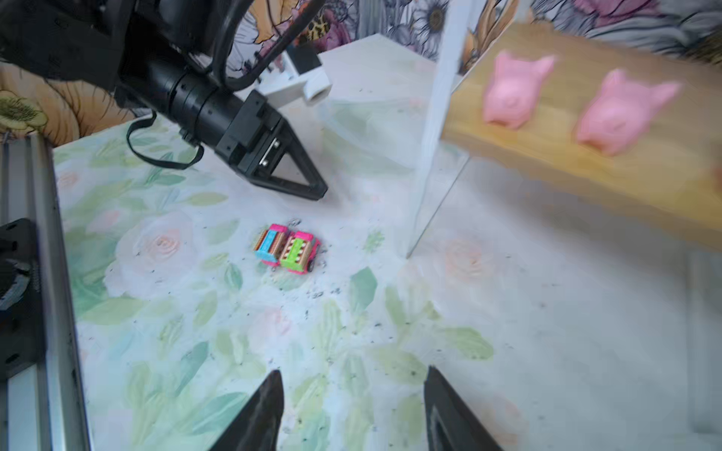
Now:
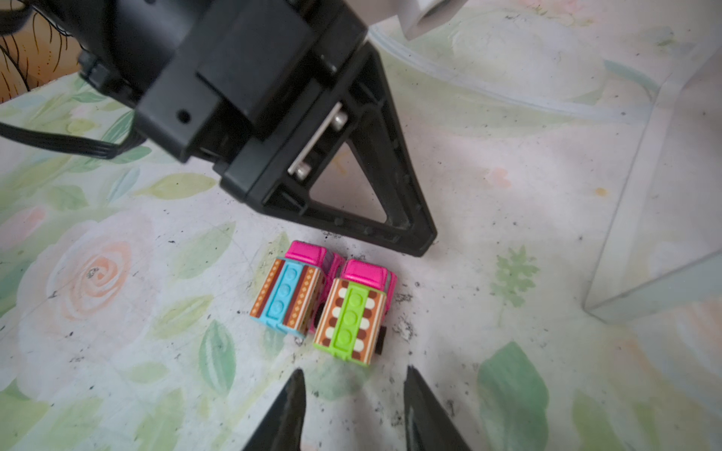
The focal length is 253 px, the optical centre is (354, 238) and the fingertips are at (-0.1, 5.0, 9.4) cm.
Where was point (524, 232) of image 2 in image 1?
[381, 223]
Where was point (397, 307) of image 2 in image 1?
[320, 255]
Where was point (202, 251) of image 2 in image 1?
[222, 232]
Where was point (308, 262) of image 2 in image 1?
[279, 230]
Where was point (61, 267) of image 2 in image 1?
[140, 241]
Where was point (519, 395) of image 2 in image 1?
[366, 285]
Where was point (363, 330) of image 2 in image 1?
[300, 253]
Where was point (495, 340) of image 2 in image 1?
[361, 266]
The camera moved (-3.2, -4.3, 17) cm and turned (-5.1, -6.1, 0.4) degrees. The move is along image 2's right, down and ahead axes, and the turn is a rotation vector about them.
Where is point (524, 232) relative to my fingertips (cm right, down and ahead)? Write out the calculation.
Same point in image 1: (381, 223)
Lens distortion: small
With the camera's turn undone = (381, 223) rotated by (5.1, 6.1, -0.4) degrees = (409, 199)
Shift in x = 409 - 524 = -115 px
Pixels from centre = 409 - 354 = 55 px
Depth = (focal length * move right - pixels from centre * move ahead) / shift = (253 * (-3.2) - 55 * 17) / (-115) = (-809.6 - 935) / (-115) = -1744.6 / (-115) = 15.2 cm
Right of the camera = (x - centre x) * depth / focal length = (524 - 354) * 15.2 / 253 = 10.2 cm
Down from the camera = (y - centre y) * depth / focal length = (232 - 238) * 15.2 / 253 = -0.4 cm
From the fingertips = (right, down, depth) - fingertips = (10.2, -0.4, 15.2) - (-0.1, 5.0, 9.4) = (10.3, -5.4, 5.8) cm
Between the fingers? no
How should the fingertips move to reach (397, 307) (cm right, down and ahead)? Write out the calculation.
Same point in image 1: (320, 255)
Lens distortion: small
With the camera's turn undone = (320, 255) rotated by (5.1, 6.1, -0.4) degrees = (347, 233)
Shift in y = 233 - 307 = -74 px
Pixels from centre = 233 - 238 = -5 px
Depth = (focal length * move down - pixels from centre * move ahead) / shift = (253 * (-4.3) - (-5) * 17) / (-74) = (-1087.9 - (-85)) / (-74) = -1002.9 / (-74) = 13.6 cm
Right of the camera ≈ 2.3 cm
Down from the camera ≈ 3.4 cm
From the fingertips = (right, down, depth) - fingertips = (2.3, 3.4, 13.6) - (-0.1, 5.0, 9.4) = (2.4, -1.6, 4.2) cm
Between the fingers? no
